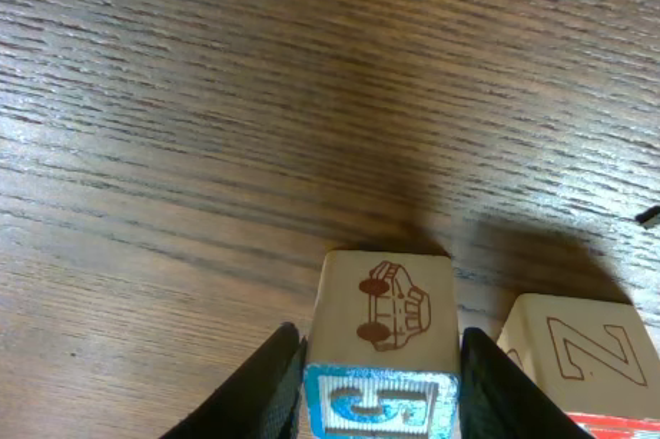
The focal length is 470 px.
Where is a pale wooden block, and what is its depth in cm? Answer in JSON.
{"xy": [380, 379], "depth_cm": 8.3}
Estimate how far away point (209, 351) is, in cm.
13.7
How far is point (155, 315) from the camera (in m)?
0.13
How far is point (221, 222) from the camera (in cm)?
10.7
